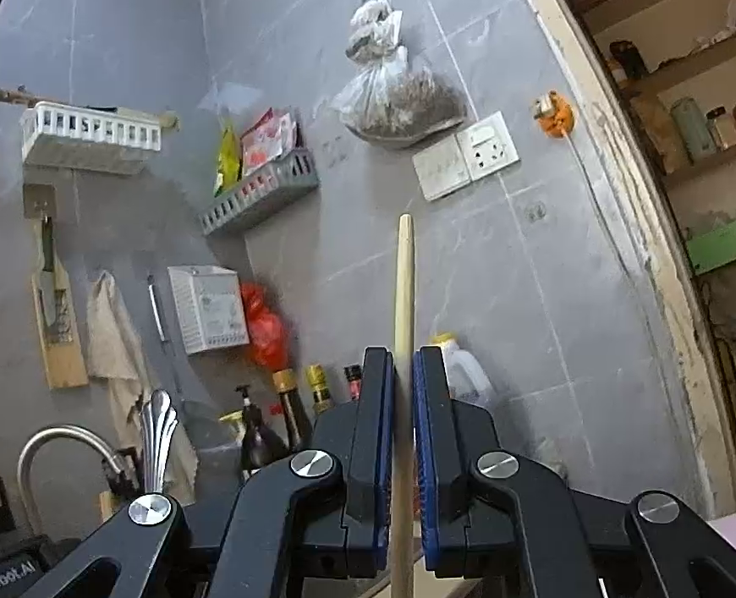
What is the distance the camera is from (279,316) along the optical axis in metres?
1.074

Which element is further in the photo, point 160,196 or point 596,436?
point 160,196

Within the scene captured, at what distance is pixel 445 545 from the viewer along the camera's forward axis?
0.239ft

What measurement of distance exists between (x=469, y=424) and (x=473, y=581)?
1.547ft

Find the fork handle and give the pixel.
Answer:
[158, 436]

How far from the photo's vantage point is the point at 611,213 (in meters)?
0.672

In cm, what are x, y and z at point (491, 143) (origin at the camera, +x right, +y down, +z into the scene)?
(19.0, -23.7, 76.1)

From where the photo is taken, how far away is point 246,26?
108.9 centimetres

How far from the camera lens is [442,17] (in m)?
0.792

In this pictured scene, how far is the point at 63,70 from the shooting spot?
836 millimetres

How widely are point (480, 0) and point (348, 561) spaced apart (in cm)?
88.3

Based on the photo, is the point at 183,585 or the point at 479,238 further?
the point at 479,238

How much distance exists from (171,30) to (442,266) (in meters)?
0.891

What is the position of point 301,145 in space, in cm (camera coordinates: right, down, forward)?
(-13.4, -30.1, 99.6)

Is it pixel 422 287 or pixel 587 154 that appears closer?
pixel 587 154

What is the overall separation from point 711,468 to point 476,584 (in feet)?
1.327

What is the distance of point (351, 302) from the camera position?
95.4cm

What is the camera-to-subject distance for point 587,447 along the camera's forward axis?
71.3 cm
